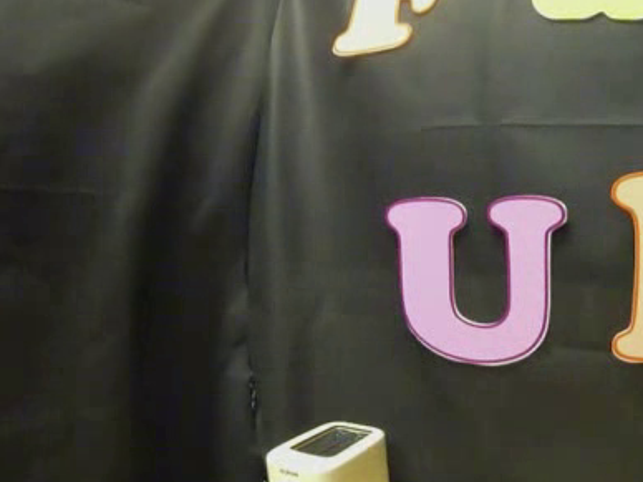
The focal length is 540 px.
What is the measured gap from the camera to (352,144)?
952 millimetres

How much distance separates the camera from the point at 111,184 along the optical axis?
868 millimetres

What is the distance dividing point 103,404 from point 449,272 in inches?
25.36

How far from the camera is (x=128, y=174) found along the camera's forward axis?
0.893 m

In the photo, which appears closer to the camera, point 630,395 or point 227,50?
point 630,395

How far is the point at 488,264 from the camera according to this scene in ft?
2.522

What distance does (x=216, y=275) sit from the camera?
1037mm

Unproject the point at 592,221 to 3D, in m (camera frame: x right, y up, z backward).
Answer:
(0.366, 0.036, -0.655)

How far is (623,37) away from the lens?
0.639 m

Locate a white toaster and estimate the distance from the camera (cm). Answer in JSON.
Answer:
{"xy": [327, 472], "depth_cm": 68.3}

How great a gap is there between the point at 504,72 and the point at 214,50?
1.943 ft

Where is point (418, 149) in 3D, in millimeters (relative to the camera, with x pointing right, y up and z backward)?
(154, 172, -857)

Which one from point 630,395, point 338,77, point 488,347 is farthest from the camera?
point 338,77

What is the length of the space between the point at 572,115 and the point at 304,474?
2.301 ft

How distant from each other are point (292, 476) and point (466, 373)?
0.329 metres

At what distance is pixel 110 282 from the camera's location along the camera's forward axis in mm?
863

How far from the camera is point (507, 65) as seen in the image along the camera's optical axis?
759 millimetres

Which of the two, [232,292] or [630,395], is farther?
[232,292]
